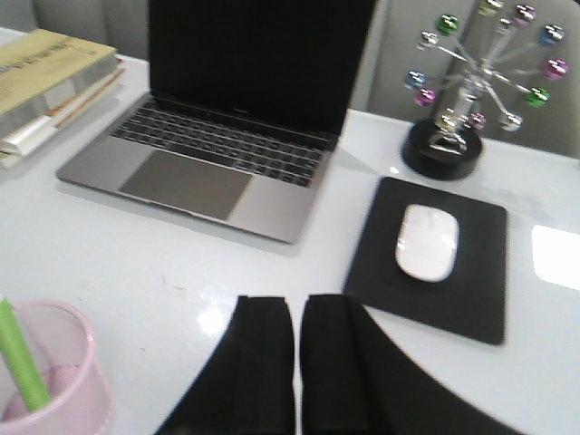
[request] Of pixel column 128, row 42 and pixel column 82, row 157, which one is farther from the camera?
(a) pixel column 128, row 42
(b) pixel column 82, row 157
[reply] (a) pixel column 128, row 42
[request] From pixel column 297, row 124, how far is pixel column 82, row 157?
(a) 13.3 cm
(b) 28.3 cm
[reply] (b) 28.3 cm
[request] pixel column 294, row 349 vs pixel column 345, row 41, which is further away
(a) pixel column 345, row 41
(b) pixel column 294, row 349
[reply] (a) pixel column 345, row 41
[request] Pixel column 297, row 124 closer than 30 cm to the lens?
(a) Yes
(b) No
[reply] (b) No
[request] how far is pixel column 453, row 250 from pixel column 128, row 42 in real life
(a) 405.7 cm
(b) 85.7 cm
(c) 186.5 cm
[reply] (b) 85.7 cm
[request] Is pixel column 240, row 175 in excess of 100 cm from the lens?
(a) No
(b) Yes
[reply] (a) No
